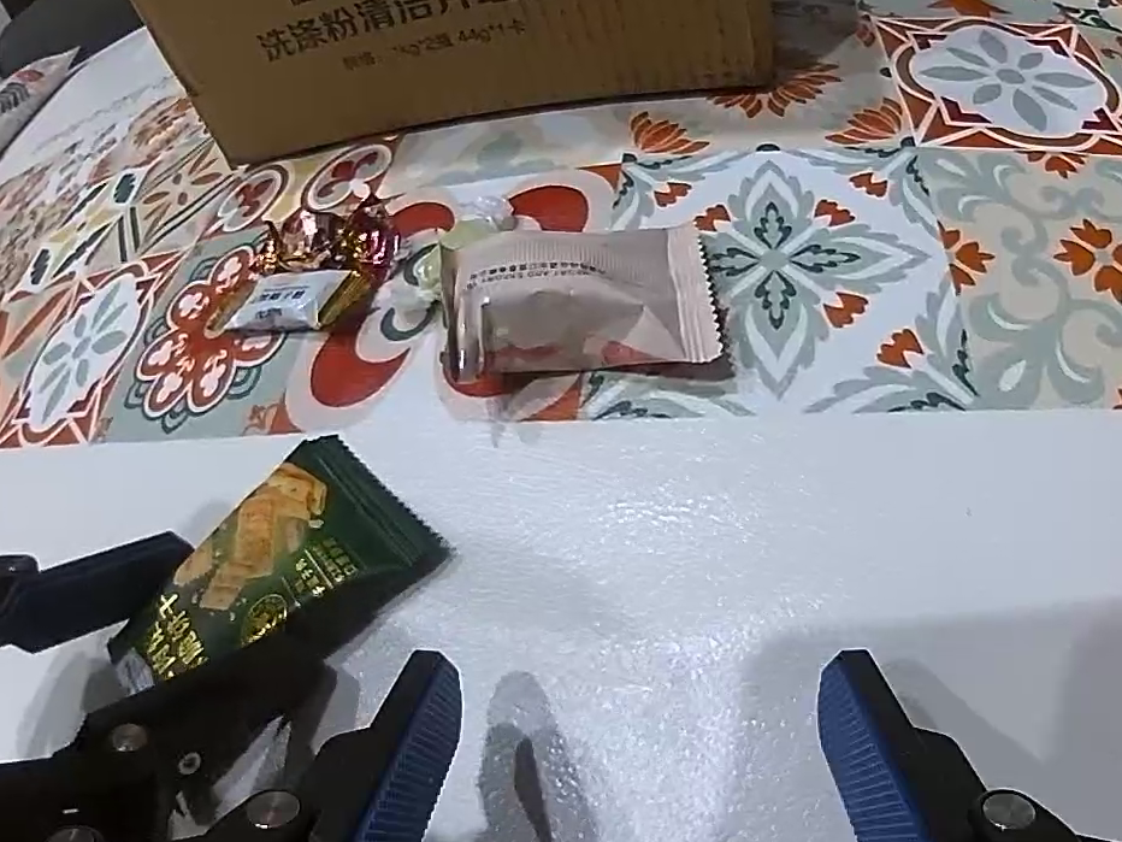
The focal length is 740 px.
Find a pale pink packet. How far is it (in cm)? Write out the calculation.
Location: (582, 316)
Edge pixels: (443, 309), (712, 292)
Size in the image = √((712 - 443)² + (309 - 292)²) = 270 px
True size ≈ 6.2 cm
Depth = focal length × true size / size in the image = 740 × 6.2 / 270 = 17.0 cm
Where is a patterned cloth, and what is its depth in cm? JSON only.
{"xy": [1051, 237], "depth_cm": 17.4}
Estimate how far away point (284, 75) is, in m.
0.232
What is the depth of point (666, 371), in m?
0.174
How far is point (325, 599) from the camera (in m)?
0.146
